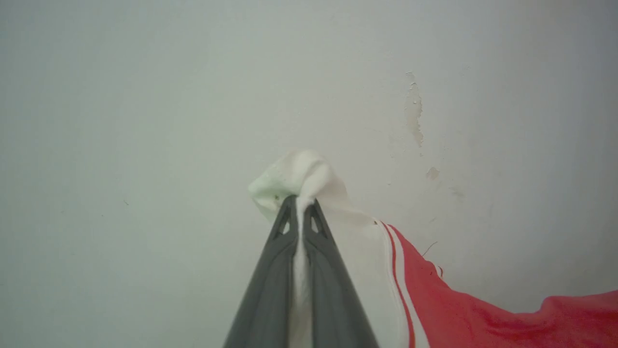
Comparing the spot at pixel (455, 235) and the spot at pixel (149, 143), the more distant object is the spot at pixel (455, 235).
Out of the spot at pixel (542, 101) and the spot at pixel (135, 308), the one further from the camera is the spot at pixel (542, 101).
Seen from the camera, the spot at pixel (189, 231) lies at a depth of 28.2 cm.
Along the camera's viewing axis, the spot at pixel (345, 87) is 30.5 cm out.
